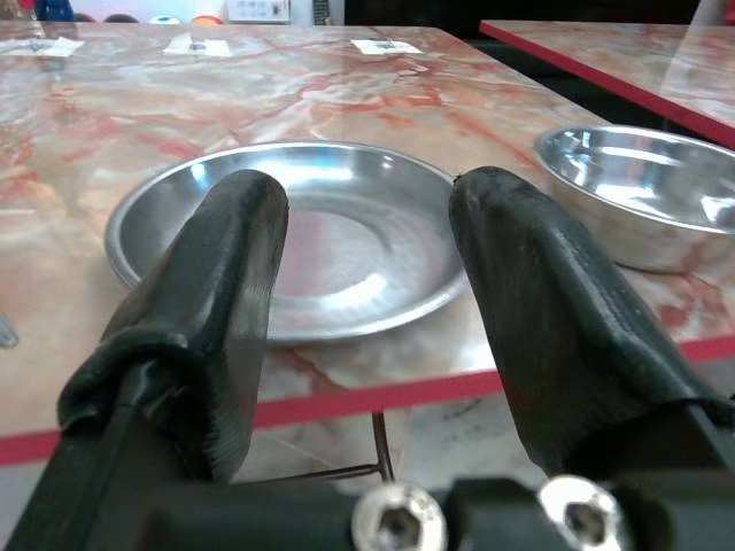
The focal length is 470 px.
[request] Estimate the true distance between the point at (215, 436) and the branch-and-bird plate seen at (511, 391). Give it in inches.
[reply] I can't spot any branch-and-bird plate.
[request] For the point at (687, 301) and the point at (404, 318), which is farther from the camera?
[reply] the point at (687, 301)
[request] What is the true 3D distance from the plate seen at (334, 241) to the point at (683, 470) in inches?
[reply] 8.3 inches
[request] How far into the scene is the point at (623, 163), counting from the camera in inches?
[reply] 12.0 inches
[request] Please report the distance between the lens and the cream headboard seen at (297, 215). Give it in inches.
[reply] I can't tell, because I don't see any cream headboard.
